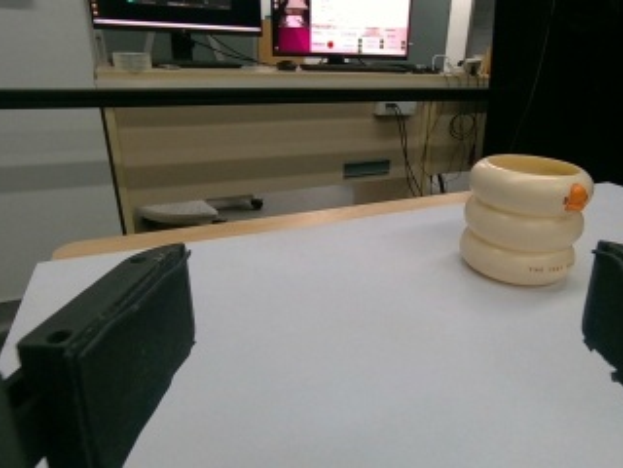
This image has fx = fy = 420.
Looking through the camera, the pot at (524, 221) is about 336 mm away.
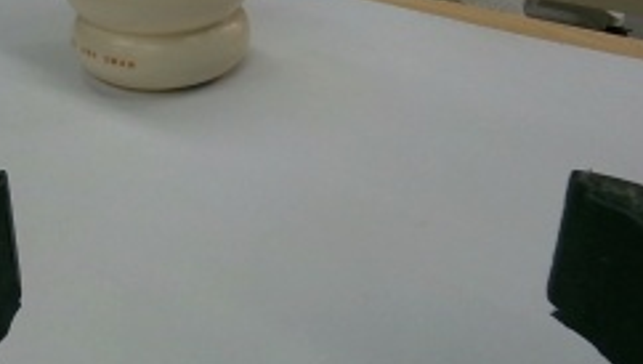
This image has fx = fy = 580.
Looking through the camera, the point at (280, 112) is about 297 mm away.
